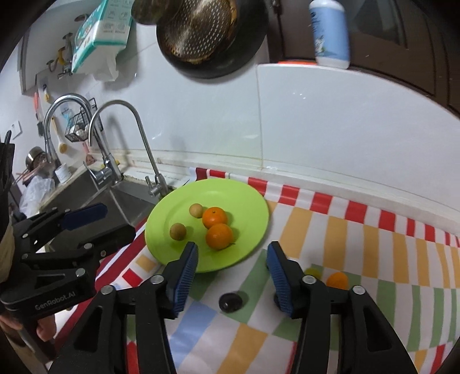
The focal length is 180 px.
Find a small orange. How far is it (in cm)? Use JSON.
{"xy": [219, 236], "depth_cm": 24.0}
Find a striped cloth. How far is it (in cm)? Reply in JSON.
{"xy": [345, 238], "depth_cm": 24.3}
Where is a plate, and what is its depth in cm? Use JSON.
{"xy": [245, 205], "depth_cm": 31.6}
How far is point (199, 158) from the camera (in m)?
0.416
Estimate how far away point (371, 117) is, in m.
0.191
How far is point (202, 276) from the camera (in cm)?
22.9
